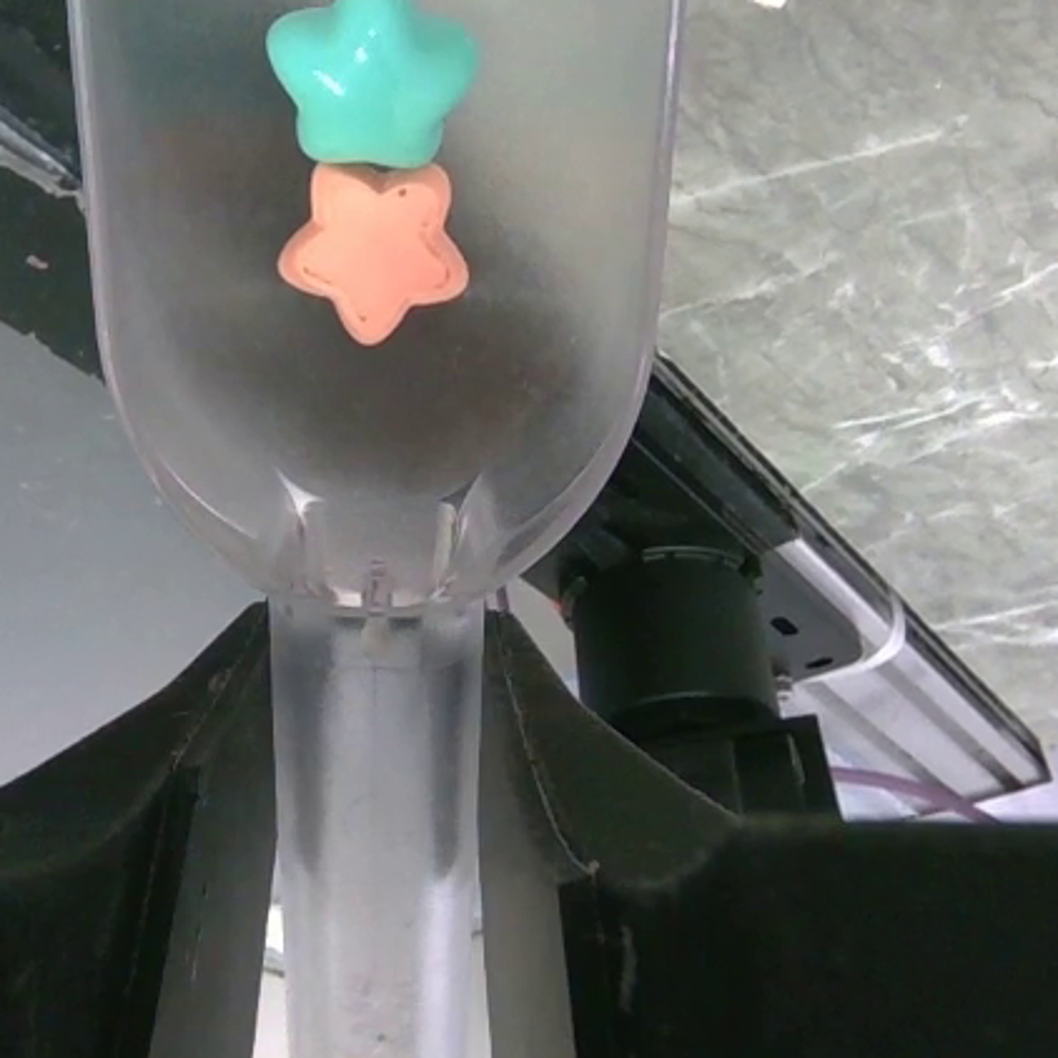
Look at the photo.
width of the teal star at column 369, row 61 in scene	1.8 centimetres.
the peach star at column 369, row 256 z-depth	10.7 centimetres.
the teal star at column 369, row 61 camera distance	10.1 centimetres.
